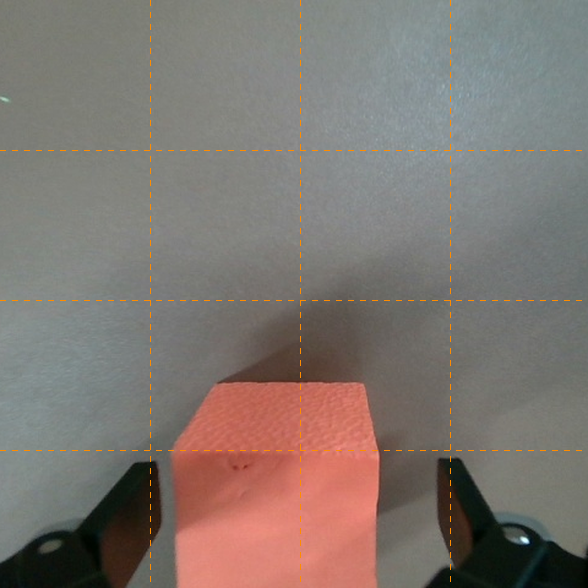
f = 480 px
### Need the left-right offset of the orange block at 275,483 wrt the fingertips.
left by 0.2 inches

